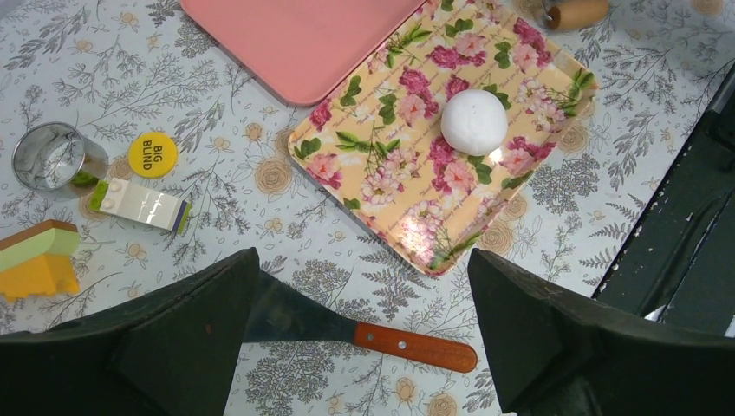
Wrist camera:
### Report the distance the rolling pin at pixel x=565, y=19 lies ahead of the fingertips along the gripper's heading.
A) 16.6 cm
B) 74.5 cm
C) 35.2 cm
C

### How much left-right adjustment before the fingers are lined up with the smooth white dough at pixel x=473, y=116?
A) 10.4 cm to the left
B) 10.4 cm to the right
B

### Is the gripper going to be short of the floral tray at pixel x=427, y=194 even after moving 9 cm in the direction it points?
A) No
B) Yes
B

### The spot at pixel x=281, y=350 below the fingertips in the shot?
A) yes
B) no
A

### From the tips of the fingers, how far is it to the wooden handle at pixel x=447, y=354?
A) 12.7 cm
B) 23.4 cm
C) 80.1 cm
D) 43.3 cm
B

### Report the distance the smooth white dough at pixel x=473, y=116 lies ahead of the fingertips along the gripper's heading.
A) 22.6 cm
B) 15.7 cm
A

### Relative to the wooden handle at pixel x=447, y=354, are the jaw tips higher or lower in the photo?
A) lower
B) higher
B

